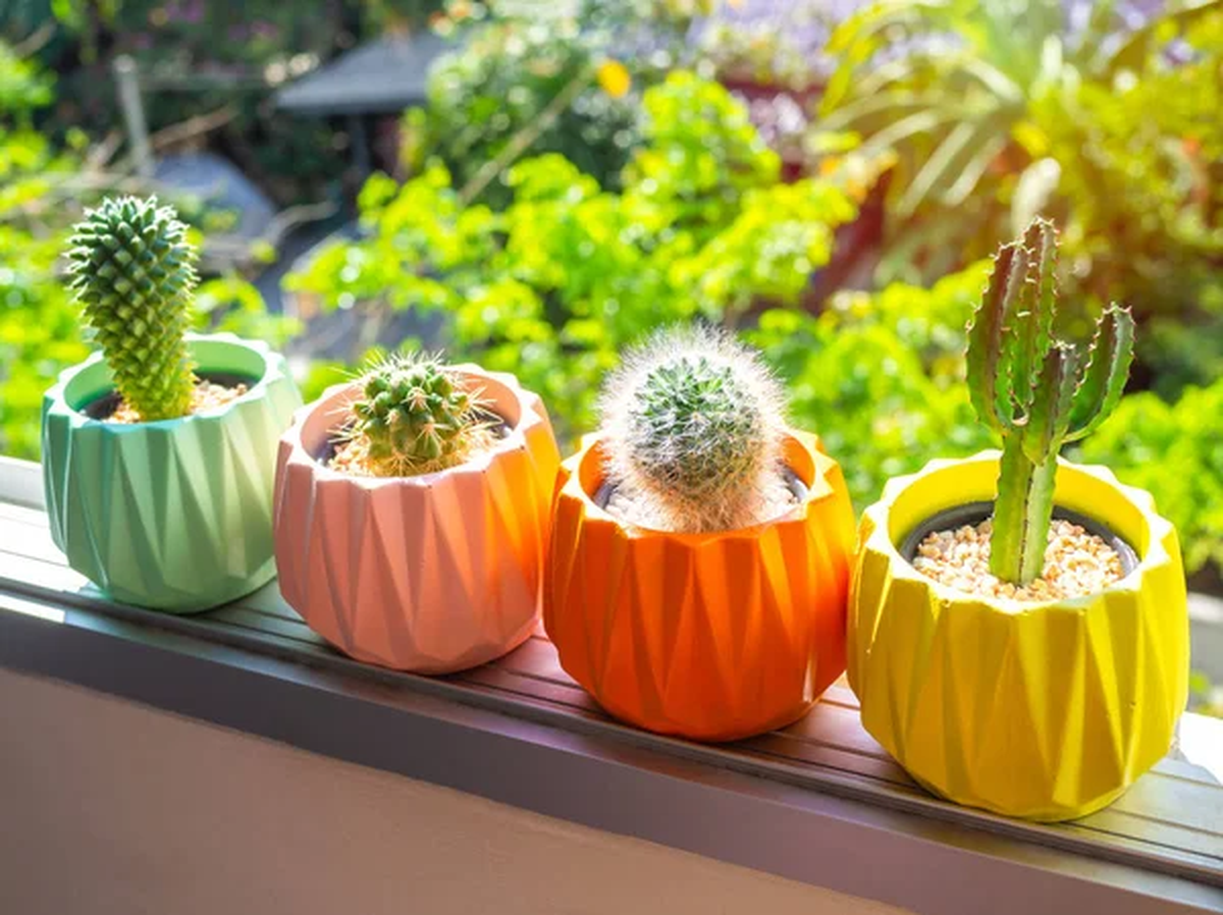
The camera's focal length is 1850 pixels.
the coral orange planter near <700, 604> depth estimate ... 56.3 cm
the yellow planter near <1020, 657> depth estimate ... 52.4 cm
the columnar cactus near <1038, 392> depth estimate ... 51.6 cm
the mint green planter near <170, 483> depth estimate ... 64.9 cm
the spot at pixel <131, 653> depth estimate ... 68.3 cm
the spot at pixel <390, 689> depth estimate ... 64.6 cm
